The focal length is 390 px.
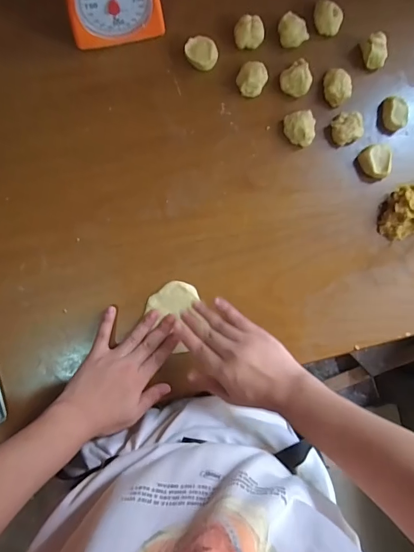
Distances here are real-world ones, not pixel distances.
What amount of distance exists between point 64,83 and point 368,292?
51.5 cm

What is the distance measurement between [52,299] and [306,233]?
0.36m

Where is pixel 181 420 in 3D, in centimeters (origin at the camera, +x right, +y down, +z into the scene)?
(-3.0, 17.0, 45.5)

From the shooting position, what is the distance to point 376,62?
1.843 ft

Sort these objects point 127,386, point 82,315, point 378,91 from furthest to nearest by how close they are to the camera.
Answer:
point 378,91 → point 82,315 → point 127,386

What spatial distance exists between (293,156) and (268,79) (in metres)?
0.11

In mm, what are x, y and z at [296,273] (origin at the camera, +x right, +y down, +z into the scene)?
(128, -4, 551)

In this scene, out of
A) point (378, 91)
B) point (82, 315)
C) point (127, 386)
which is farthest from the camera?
point (378, 91)

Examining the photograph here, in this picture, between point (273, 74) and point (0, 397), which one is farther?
point (273, 74)

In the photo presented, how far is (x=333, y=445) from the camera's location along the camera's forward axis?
1.197 feet

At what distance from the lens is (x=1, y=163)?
513mm

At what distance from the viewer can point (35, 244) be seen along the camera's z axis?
0.51m

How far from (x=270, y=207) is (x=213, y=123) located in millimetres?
143

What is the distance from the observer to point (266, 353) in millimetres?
441

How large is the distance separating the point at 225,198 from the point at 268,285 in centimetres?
13.5

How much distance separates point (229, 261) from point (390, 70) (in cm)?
37.8

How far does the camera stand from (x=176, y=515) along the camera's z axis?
0.921 ft

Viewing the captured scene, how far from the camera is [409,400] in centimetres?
127.2

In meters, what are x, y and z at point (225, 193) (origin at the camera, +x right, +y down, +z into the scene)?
(0.026, -0.116, 0.542)

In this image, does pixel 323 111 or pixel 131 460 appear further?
pixel 323 111

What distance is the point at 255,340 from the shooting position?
0.45m

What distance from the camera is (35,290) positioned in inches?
19.90

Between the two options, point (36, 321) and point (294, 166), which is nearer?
point (36, 321)
